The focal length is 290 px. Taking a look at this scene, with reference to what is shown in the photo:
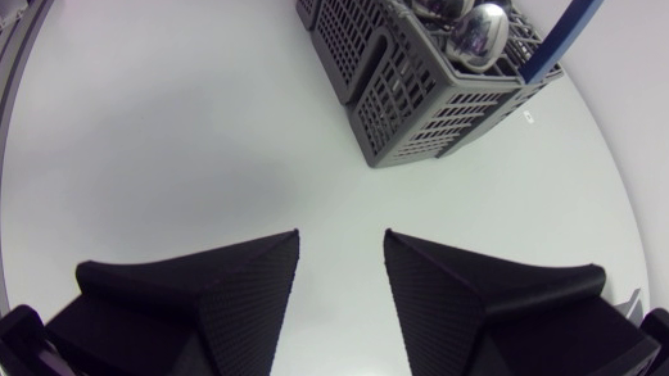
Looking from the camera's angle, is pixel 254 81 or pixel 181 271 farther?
pixel 254 81

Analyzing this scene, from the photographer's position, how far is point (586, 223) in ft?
0.944

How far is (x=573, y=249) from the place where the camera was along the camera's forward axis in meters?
0.265

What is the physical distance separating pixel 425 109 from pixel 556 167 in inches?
11.21

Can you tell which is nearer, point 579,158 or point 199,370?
point 199,370

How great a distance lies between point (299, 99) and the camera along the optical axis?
24.0 centimetres

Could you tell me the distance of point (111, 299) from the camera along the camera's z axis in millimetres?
43

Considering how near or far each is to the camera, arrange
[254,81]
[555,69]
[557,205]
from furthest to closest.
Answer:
[557,205], [254,81], [555,69]

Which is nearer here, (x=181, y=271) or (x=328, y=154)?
(x=181, y=271)

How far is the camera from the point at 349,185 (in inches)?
8.84

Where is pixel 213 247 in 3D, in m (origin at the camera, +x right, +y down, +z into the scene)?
(-0.082, 0.041, 0.185)

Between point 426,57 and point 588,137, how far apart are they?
461 millimetres

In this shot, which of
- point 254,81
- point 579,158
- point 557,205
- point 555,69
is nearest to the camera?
point 555,69

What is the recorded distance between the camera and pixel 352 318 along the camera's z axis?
0.190 m

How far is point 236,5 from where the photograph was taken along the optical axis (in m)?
0.264

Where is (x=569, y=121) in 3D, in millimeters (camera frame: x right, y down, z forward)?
(386, -100, 357)

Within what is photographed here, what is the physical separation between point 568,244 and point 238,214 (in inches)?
14.12

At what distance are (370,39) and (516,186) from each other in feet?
0.723

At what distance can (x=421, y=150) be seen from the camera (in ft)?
0.727

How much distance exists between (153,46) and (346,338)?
306 mm

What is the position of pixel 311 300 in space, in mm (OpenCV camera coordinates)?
(-16, 77, 189)

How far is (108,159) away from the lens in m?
0.181

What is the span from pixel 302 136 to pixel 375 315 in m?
0.147
